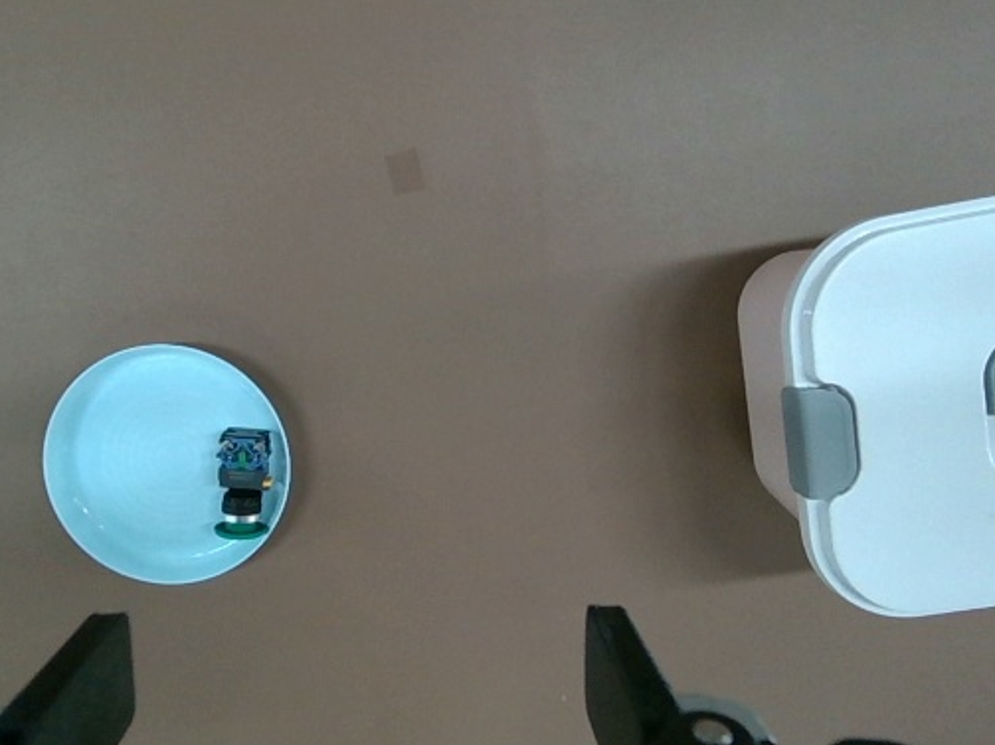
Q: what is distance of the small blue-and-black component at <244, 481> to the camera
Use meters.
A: Roughly 0.556 m.
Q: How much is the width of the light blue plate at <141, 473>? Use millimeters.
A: It measures about 182 mm.
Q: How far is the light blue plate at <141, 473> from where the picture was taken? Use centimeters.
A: 58.6 cm from the camera.
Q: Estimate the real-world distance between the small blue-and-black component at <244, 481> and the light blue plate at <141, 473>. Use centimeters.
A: Close to 9.1 cm.
